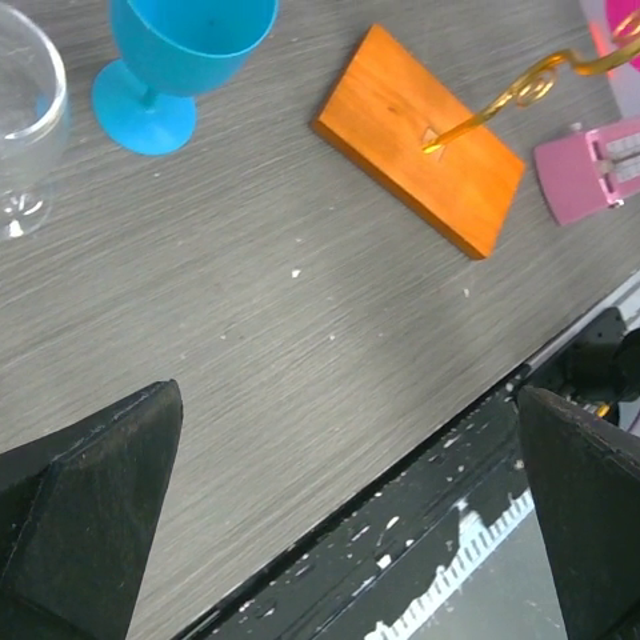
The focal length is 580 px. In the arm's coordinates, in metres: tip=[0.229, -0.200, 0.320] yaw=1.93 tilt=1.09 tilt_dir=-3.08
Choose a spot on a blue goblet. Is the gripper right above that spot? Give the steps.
Blue goblet: pixel (218, 26)
Going straight down, the gripper lands at: (138, 399)
Error right in the picture ≈ 0.014 m
Error up in the picture ≈ 0.227 m
Picture right, in the arm's axes = (cos(yaw), sin(yaw)) = (cos(1.93), sin(1.93)) = (-0.352, 0.936)
Picture up, in the arm's axes = (-sin(yaw), cos(yaw)) = (-0.936, -0.352)
Move = error right × picture right + error up × picture up = 0.014 × (-0.352, 0.936) + 0.227 × (-0.936, -0.352) = (-0.217, -0.067) m
Target = tip + move = (0.229, -0.200) + (-0.217, -0.067) = (0.012, -0.267) m
Length of the move = √((-0.217)² + (-0.067)²) = 0.227 m
Lined up (within 0.02 m)? 0.227 ≥ 0.02, so no
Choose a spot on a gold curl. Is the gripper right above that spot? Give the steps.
Gold curl: pixel (528, 90)
Going straight down, the gripper lands at: (138, 399)
Error right in the picture ≈ 0.250 m
Error up in the picture ≈ 0.239 m
Picture right, in the arm's axes = (cos(yaw), sin(yaw)) = (cos(1.93), sin(1.93)) = (-0.352, 0.936)
Picture up, in the arm's axes = (-sin(yaw), cos(yaw)) = (-0.936, -0.352)
Move = error right × picture right + error up × picture up = 0.250 × (-0.352, 0.936) + 0.239 × (-0.936, -0.352) = (-0.312, 0.150) m
Target = tip + move = (0.229, -0.200) + (-0.312, 0.150) = (-0.083, -0.050) m
Length of the move = √((-0.312)² + 0.150²) = 0.346 m
Lined up (within 0.02 m)? 0.346 ≥ 0.02, so no
